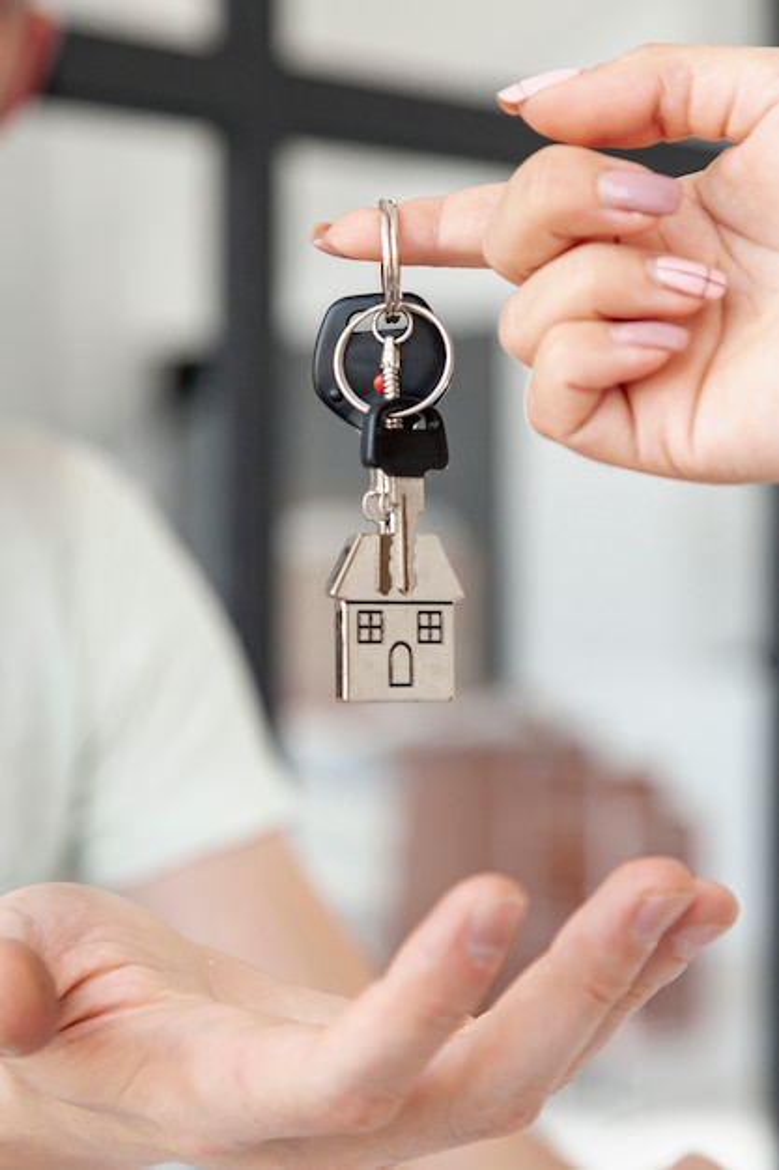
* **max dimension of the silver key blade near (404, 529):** 0.025 m
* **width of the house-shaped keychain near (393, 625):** 0.025 m
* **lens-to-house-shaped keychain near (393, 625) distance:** 0.486 m
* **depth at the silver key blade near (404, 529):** 0.492 m
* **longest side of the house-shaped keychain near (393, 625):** 0.035 m
